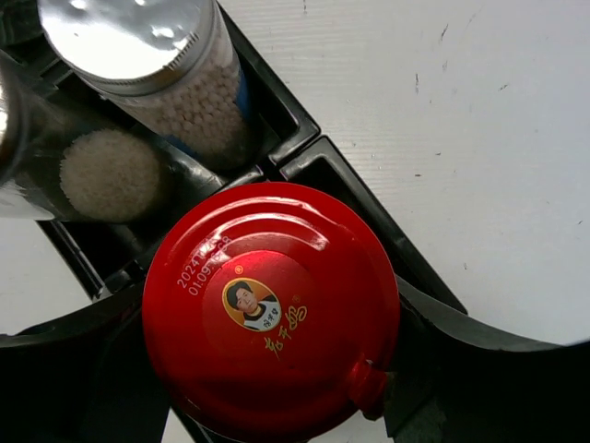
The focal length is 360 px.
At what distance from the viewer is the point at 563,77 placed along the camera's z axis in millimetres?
264

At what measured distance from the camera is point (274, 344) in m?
0.09

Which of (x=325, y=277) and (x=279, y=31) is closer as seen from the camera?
(x=325, y=277)

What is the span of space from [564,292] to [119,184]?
1.042 feet

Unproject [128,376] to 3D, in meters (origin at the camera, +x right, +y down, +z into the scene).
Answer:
(-0.041, 0.036, 0.088)

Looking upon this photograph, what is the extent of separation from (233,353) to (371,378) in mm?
33

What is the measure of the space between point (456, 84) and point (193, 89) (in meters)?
0.21

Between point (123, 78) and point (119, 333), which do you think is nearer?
point (119, 333)

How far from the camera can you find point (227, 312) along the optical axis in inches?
3.39

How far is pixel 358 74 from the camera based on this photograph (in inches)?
10.61

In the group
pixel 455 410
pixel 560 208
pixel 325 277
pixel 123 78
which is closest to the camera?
pixel 455 410

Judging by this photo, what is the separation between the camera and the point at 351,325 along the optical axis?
0.09 metres

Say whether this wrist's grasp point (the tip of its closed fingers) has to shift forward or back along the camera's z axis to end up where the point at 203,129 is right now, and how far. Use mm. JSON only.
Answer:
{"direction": "forward", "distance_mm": 30}

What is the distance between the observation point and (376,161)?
265mm

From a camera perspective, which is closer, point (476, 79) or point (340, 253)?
point (340, 253)

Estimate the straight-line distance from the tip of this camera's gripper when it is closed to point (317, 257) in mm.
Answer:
64

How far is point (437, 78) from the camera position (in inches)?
10.51

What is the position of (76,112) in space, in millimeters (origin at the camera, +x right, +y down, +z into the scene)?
(-101, -53, 166)

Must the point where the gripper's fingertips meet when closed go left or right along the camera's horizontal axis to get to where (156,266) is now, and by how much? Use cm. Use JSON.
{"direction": "left", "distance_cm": 2.9}

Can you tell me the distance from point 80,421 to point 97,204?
175 millimetres

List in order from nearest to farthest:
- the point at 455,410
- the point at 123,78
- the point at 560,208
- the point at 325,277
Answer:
the point at 455,410 < the point at 325,277 < the point at 123,78 < the point at 560,208

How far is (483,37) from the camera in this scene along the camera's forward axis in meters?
0.27

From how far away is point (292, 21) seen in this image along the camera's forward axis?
0.27m

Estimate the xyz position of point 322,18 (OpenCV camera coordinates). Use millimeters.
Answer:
(20, -158, 273)

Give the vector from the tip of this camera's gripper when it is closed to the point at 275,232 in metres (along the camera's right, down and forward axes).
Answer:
(0.001, -0.015, -0.062)

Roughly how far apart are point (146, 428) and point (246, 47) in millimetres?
180

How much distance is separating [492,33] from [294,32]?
149 mm
